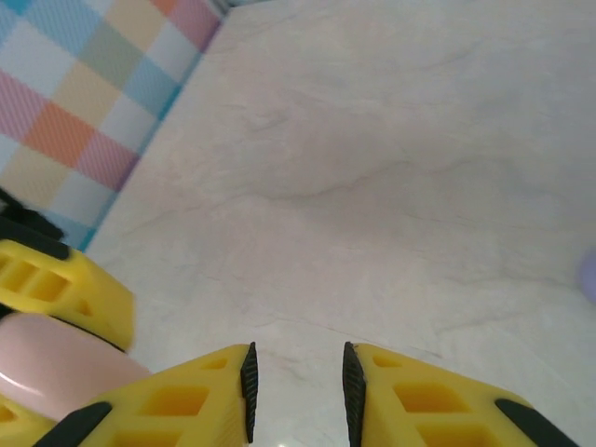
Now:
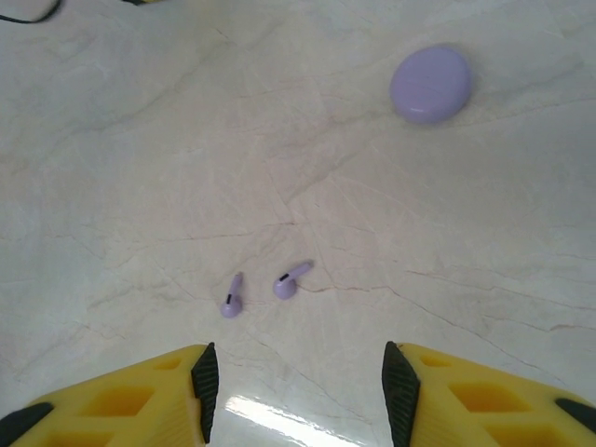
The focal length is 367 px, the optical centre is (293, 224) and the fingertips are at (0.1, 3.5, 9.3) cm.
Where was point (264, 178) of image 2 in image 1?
[419, 301]
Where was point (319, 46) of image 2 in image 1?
[505, 195]
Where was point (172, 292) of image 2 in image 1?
[302, 372]
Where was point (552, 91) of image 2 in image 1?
out of view
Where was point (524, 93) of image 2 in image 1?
out of view
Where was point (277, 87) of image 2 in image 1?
[452, 219]
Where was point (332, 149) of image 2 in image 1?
[498, 300]
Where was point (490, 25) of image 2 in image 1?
out of view
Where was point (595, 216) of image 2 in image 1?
out of view
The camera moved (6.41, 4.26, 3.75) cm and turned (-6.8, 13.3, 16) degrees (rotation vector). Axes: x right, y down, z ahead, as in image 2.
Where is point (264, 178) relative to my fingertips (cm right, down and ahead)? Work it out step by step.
Match in image 1: (419, 301)
Lens distortion: small
Corrected for the turn = (419, 301) rotated by (6.8, -13.3, -16) degrees = (338, 230)
Disparity in x = 338 - 264 = 74 px
Pixels from centre = 338 - 293 = 45 px
Depth = (focal length * move right - pixels from centre * move ahead) / disparity = (367 * 6.41 - 45 * 3.75) / 74 = (2352.47 - 168.75) / 74 = 2183.72 / 74 = 29.5 cm
Right of the camera = (x - centre x) * depth / focal length = (264 - 293) * 29.5 / 367 = -2.3 cm
Down from the camera = (y - centre y) * depth / focal length = (178 - 224) * 29.5 / 367 = -3.7 cm
From the fingertips = (right, down, depth) - fingertips = (-2.3, -3.7, 29.5) - (0.1, 3.5, 9.3) = (-2.4, -7.2, 20.2) cm
Between the fingers? no
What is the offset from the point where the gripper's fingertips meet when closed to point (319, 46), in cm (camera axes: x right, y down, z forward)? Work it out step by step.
Match in image 1: (505, 195)
Lens distortion: small
Corrected for the turn = (505, 195) rotated by (6.8, -13.3, -16) degrees = (387, 113)
Disparity in x = 387 - 319 = 68 px
Pixels from centre = 387 - 293 = 94 px
Depth = (focal length * move right - pixels from centre * move ahead) / disparity = (367 * 6.41 - 94 * 3.75) / 68 = (2352.47 - 352.5) / 68 = 1999.97 / 68 = 29.4 cm
Right of the camera = (x - centre x) * depth / focal length = (319 - 293) * 29.4 / 367 = 2.1 cm
Down from the camera = (y - centre y) * depth / focal length = (46 - 224) * 29.4 / 367 = -14.3 cm
From the fingertips = (right, down, depth) - fingertips = (2.1, -14.3, 29.4) - (0.1, 3.5, 9.3) = (2.0, -17.8, 20.1) cm
Between the fingers? no
